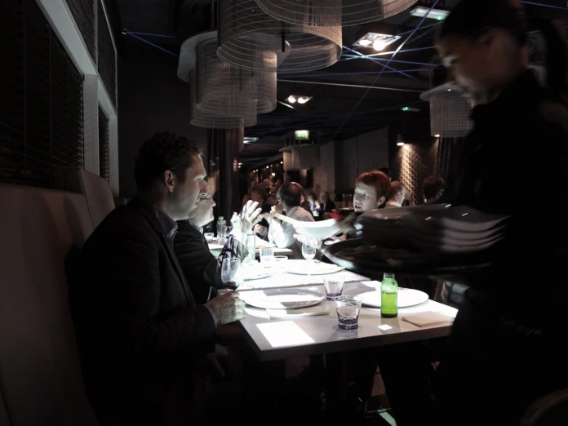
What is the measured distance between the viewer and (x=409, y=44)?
19.1 feet

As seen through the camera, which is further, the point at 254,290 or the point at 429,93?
the point at 429,93

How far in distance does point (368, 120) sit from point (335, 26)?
8537mm

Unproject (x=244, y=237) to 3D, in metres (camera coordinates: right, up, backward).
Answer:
(-0.32, -0.19, -3.37)

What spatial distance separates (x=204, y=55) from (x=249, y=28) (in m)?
1.53

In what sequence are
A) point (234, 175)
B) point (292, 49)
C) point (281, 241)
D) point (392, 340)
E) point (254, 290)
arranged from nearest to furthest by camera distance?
point (392, 340) → point (254, 290) → point (292, 49) → point (281, 241) → point (234, 175)

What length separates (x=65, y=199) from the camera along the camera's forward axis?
1.52 m

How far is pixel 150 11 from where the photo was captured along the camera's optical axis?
4.83 m

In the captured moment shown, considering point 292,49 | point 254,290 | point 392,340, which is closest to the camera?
point 392,340

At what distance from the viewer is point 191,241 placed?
7.74ft

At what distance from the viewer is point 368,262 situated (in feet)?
2.91

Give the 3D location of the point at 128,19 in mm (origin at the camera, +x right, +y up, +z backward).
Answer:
(-1849, 2297, -5032)

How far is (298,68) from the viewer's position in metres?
2.82

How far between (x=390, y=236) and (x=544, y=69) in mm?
567

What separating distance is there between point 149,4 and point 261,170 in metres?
17.4

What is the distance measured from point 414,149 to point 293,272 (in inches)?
321

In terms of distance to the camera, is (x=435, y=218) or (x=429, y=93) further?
(x=429, y=93)

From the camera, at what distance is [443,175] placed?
28.2 ft

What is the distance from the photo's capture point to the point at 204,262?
2313 mm

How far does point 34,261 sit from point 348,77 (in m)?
6.64

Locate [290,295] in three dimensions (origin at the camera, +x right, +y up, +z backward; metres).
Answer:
(0.03, -0.39, -1.99)

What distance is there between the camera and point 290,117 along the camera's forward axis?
1022cm
